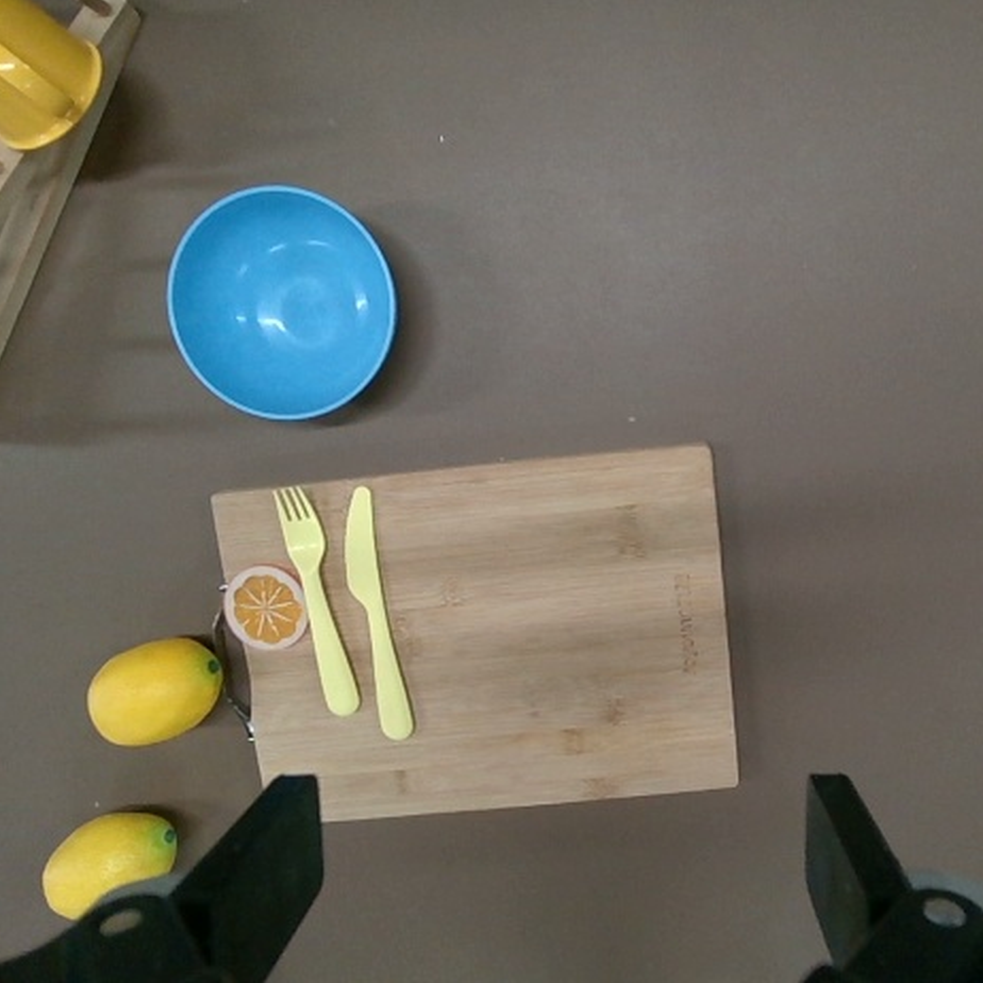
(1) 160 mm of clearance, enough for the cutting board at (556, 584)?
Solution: no
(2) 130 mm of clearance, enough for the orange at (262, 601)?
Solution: yes
